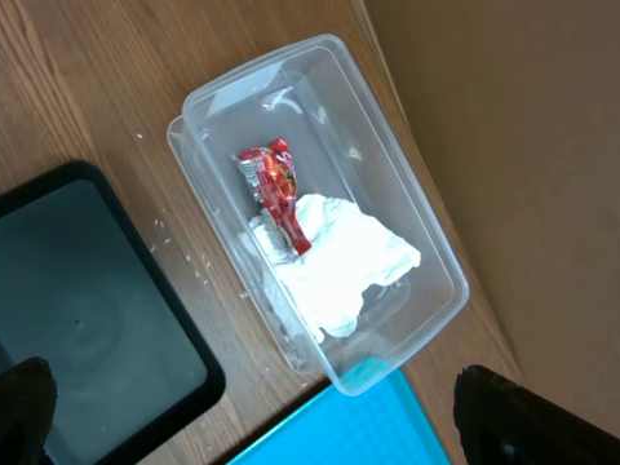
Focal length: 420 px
Prompt: The red wrapper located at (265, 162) closer than 0.8 metres to the fingertips? Reply YES or NO.
Response: YES

